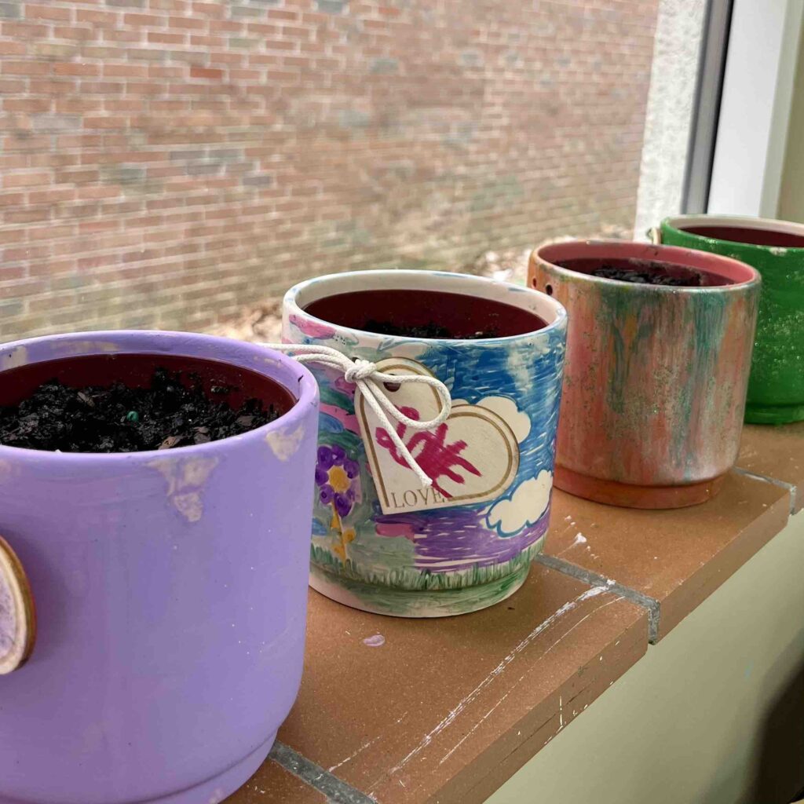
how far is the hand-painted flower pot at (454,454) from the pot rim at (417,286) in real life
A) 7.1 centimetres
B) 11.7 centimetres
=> B) 11.7 centimetres
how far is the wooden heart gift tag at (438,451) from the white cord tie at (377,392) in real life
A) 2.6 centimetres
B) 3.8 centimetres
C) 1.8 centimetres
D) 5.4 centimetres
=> B) 3.8 centimetres
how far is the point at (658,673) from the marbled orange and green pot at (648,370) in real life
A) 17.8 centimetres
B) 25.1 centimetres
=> A) 17.8 centimetres
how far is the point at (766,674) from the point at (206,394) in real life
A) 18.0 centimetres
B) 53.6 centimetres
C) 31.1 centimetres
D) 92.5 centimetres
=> B) 53.6 centimetres
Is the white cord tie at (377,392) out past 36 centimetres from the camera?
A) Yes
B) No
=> A) Yes
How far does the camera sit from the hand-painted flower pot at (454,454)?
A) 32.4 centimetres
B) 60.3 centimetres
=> B) 60.3 centimetres
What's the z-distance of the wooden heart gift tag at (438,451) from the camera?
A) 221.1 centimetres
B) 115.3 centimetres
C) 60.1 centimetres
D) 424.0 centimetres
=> C) 60.1 centimetres
